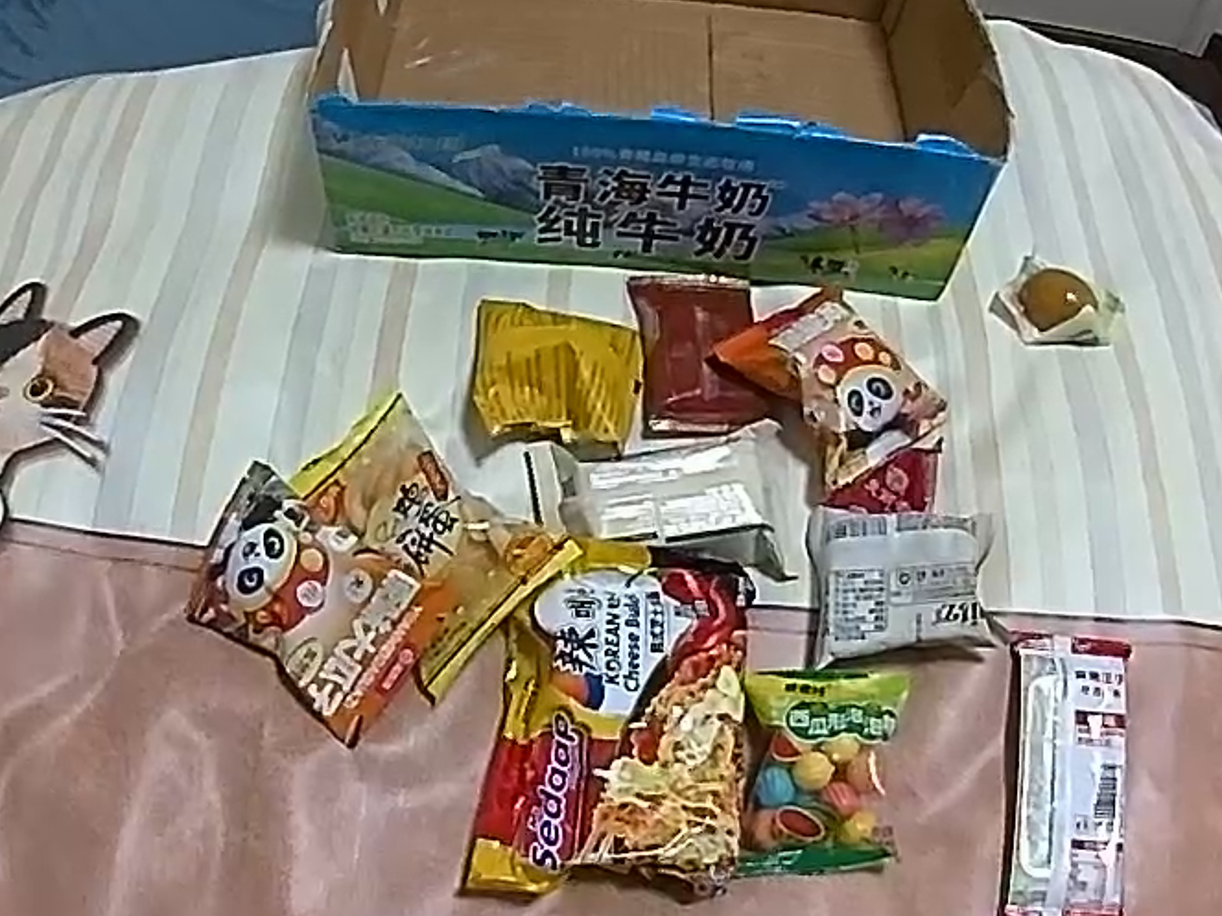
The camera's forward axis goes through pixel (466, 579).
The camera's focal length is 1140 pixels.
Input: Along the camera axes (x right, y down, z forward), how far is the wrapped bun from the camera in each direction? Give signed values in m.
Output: (0.327, -0.159, 0.558)
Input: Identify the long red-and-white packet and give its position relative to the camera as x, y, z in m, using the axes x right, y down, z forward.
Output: (0.279, 0.091, 0.469)
